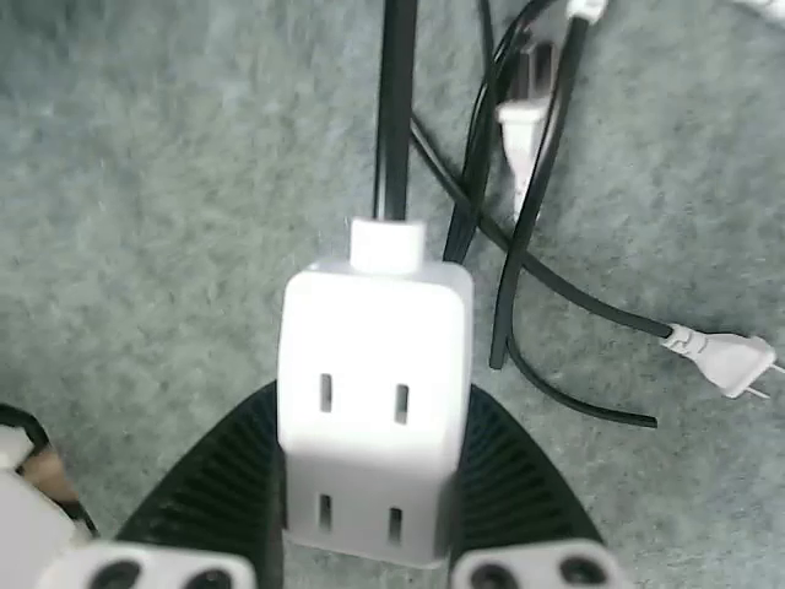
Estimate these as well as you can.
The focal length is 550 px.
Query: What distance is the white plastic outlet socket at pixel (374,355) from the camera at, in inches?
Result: Maybe 3.9 in.
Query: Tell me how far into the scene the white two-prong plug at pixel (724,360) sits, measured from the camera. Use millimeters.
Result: That's 212 mm.
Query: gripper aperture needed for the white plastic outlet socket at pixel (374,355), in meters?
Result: About 0.036 m, judging by the image.
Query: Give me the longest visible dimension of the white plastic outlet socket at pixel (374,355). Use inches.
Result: 2.6 in or so.
